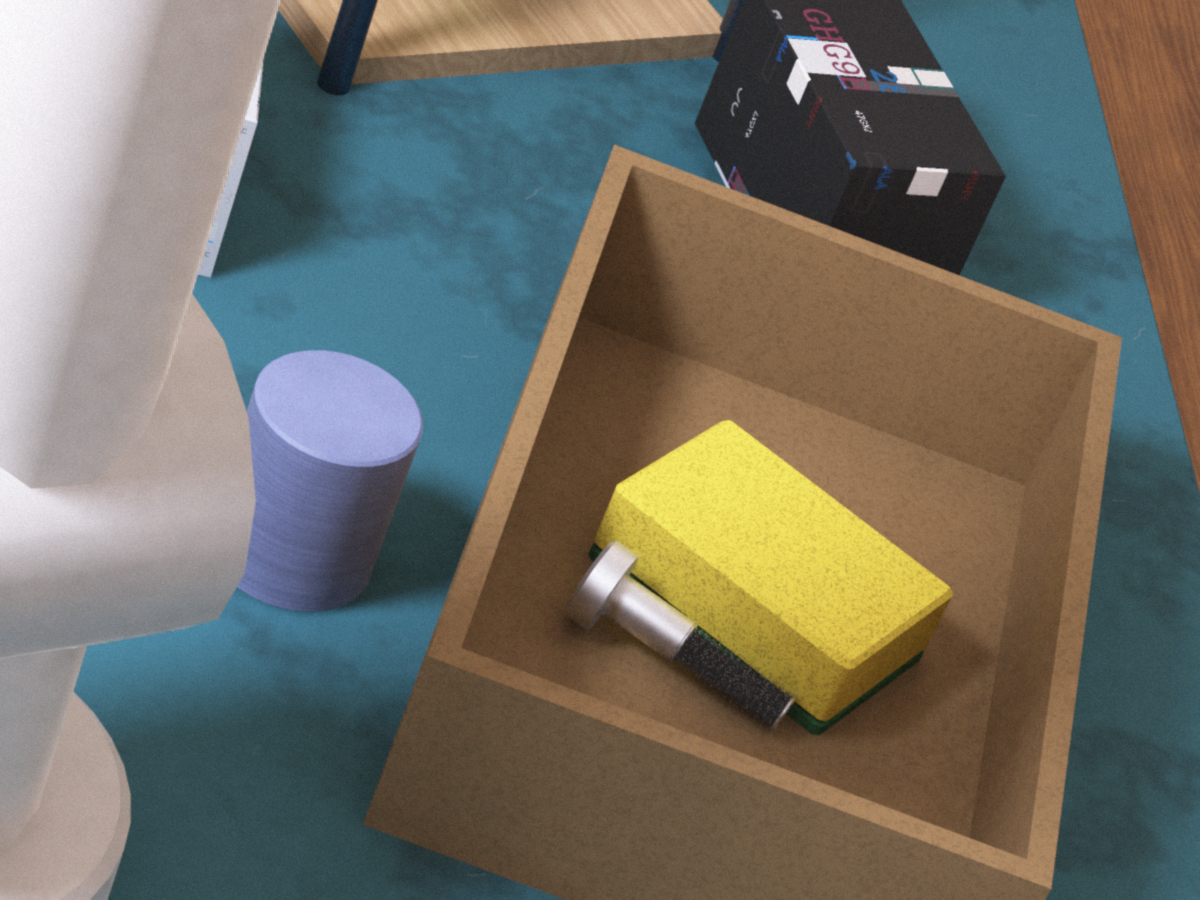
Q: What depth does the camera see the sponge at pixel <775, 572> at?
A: 118.8 centimeters
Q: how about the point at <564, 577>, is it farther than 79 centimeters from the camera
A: Yes
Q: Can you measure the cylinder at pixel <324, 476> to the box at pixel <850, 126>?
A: 32.1 centimeters
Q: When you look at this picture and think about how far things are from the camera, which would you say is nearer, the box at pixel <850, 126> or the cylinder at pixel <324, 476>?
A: The cylinder
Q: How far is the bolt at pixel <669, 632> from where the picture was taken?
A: 117.4 centimeters
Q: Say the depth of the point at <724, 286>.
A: 130.3 centimeters
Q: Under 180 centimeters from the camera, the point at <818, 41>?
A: Yes
